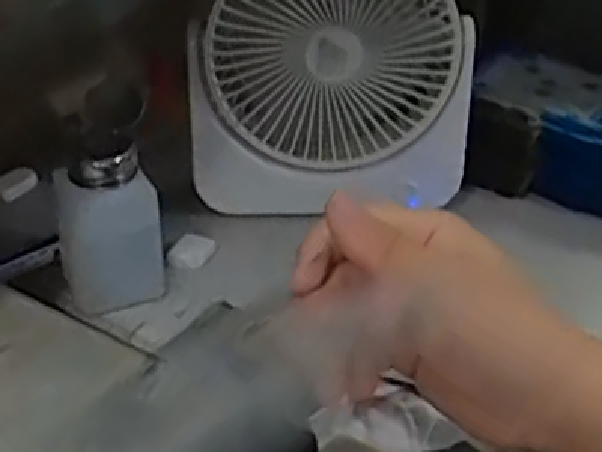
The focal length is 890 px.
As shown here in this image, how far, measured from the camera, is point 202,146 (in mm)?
616

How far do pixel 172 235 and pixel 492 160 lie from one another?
246 millimetres

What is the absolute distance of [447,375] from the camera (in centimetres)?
36.1

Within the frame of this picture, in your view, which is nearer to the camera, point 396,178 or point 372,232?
point 372,232

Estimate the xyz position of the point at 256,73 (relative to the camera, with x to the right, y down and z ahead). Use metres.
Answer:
(-0.030, -0.103, 0.597)

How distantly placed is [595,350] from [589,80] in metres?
0.430

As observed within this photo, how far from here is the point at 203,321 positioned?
0.544 metres

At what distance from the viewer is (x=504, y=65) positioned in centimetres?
75.3

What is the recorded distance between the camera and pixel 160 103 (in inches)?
29.25

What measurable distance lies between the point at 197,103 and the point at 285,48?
71 mm

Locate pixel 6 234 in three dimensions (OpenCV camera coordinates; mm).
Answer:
(-200, 6, 607)

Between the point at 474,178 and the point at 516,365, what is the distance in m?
0.345

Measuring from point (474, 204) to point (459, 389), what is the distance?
32.5 centimetres

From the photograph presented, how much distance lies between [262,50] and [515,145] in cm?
21.1

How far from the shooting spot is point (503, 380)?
354mm

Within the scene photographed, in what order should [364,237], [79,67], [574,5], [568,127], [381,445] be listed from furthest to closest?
[574,5], [79,67], [568,127], [381,445], [364,237]

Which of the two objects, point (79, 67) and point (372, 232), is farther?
point (79, 67)

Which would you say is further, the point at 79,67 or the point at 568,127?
the point at 79,67

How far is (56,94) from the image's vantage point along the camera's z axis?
2.494 ft

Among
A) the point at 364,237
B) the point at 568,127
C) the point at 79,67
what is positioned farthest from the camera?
the point at 79,67

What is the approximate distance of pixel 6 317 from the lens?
1.539 feet

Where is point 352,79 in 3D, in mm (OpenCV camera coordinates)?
(35, -99, 598)

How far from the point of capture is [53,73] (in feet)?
2.456
